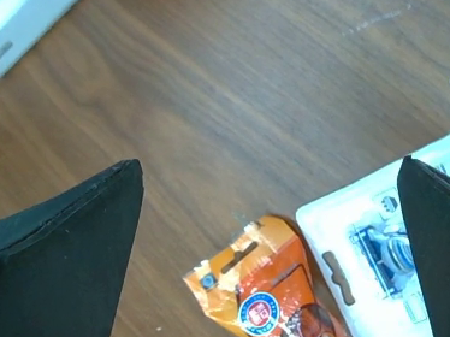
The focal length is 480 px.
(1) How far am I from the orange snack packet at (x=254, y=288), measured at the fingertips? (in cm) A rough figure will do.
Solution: Around 17 cm, I'd say.
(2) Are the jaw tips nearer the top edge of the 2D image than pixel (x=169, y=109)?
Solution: No.
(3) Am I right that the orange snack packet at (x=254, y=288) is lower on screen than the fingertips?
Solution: Yes.
